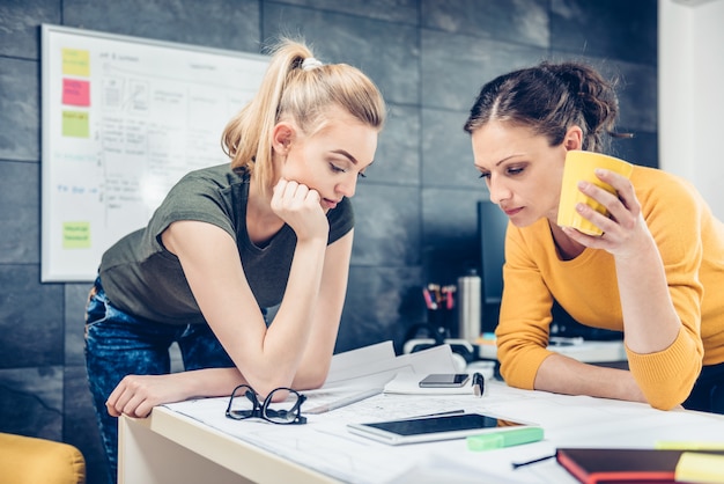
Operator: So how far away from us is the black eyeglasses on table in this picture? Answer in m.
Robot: Looks like 1.64 m.
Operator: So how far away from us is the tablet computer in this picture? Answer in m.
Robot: Looks like 1.50 m.
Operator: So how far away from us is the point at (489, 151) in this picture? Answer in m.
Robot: Looks like 2.01 m.
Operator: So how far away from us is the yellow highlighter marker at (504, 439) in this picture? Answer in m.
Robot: Looks like 1.41 m.
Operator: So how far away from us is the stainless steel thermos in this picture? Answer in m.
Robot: Looks like 3.76 m.
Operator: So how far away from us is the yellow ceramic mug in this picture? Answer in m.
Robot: Looks like 1.60 m.
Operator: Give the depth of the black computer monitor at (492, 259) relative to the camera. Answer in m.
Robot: It's roughly 3.71 m from the lens.
